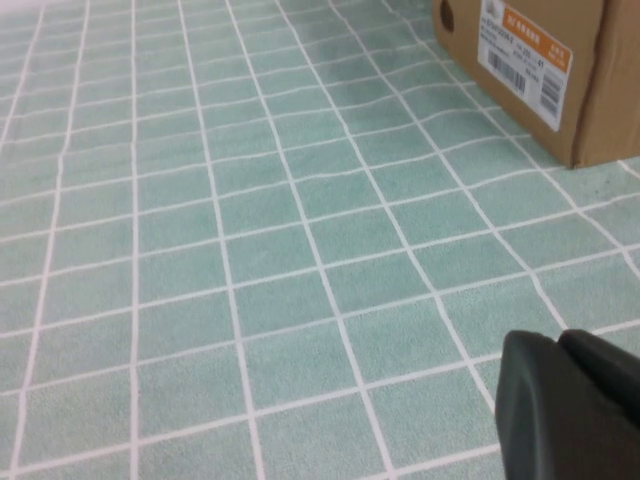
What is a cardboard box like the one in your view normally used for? It is normally used for packing, storing or shipping goods.
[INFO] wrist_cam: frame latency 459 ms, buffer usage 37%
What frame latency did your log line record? 459 ms
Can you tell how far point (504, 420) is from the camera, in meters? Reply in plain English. Roughly 0.11 m from the viewpoint.
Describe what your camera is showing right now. A brown cardboard box with a printed label sits at the upper right of a pale green surface with a white grid pattern, and a dark gripper part shows at the lower right.
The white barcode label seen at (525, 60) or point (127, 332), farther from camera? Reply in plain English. the white barcode label seen at (525, 60)
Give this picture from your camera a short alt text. Cardboard box on green grid-patterned surface
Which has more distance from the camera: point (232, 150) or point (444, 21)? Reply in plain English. Probably point (444, 21).
